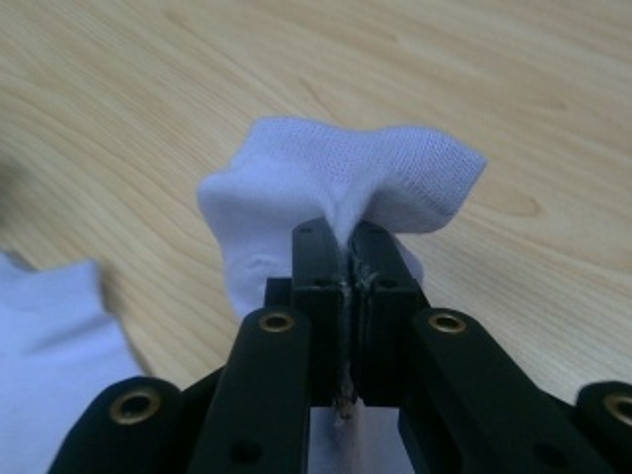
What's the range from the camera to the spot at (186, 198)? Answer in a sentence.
The picture puts the spot at (186, 198) at a depth of 20.9 cm.
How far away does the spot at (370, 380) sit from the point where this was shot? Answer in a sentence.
The depth of the spot at (370, 380) is 8.0 cm.
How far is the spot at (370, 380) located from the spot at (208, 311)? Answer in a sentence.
The spot at (370, 380) and the spot at (208, 311) are 11.5 cm apart.
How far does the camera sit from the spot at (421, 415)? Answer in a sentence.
The spot at (421, 415) appears at a camera distance of 7.0 cm.
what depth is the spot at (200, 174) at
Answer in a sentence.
The distance between the lens and the spot at (200, 174) is 21.5 cm.
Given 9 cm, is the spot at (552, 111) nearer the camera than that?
Nope
